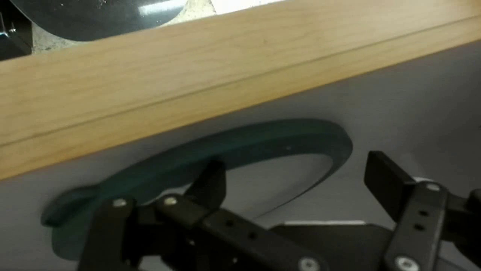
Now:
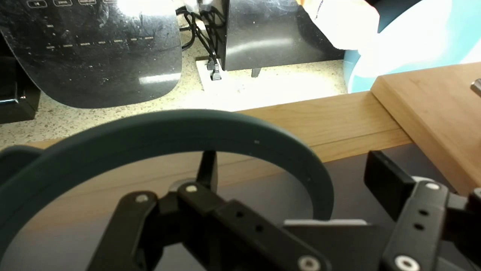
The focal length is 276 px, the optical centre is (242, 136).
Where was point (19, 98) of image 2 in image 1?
[8, 31]
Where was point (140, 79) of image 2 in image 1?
[142, 1]
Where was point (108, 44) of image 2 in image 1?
out of view
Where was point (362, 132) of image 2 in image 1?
[460, 16]
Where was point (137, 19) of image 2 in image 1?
out of view
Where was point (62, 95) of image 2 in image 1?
[57, 25]
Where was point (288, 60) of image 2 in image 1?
out of view
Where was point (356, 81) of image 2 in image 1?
out of view
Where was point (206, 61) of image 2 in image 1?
out of view
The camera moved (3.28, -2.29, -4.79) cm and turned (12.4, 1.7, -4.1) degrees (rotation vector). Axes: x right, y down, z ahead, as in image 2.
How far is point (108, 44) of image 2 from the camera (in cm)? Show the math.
Same point in image 1: out of view, so can't triangulate
Estimated depth: about 45.4 cm
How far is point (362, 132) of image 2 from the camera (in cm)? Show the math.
Same point in image 1: (460, 16)
Lens distortion: small
With the camera's turn undone = (460, 16) rotated by (-12.4, -1.7, 4.1) degrees = (440, 98)
Disparity in x = 440 - 362 = 78 px
Pixels from centre = 440 - 242 = 198 px
Depth = (focal length * move right - pixels from centre * move ahead) / disparity = (276 * 3.28 - 198 * (-4.79)) / 78 = (905.28 - (-948.42)) / 78 = 1853.7 / 78 = 23.8 cm
